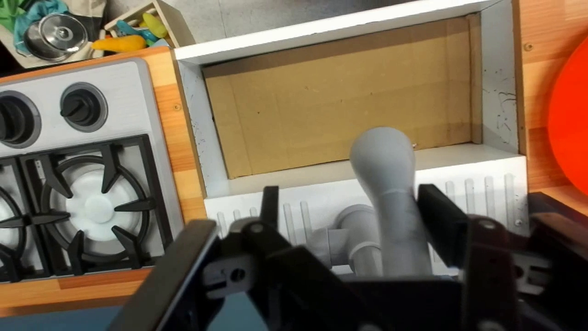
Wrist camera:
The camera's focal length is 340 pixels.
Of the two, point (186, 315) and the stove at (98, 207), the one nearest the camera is point (186, 315).
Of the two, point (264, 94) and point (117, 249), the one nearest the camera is point (117, 249).
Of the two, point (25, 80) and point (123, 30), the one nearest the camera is point (25, 80).
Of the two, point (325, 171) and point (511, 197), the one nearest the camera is point (511, 197).
